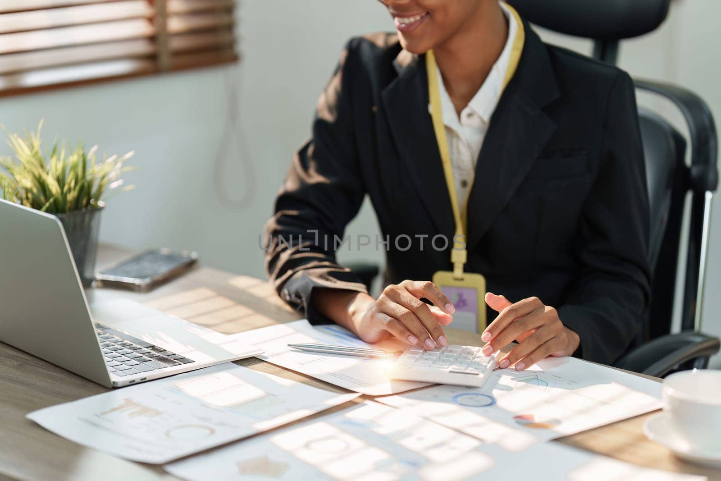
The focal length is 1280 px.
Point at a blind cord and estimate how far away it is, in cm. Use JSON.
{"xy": [238, 150], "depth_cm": 263.3}
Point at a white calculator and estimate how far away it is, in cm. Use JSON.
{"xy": [444, 365], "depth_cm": 138.8}
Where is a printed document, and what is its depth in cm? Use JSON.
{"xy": [186, 412], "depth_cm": 129.5}
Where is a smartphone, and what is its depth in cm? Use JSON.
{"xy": [148, 270], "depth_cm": 175.8}
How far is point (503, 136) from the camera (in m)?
1.752
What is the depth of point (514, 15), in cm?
183.8
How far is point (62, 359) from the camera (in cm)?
139.6
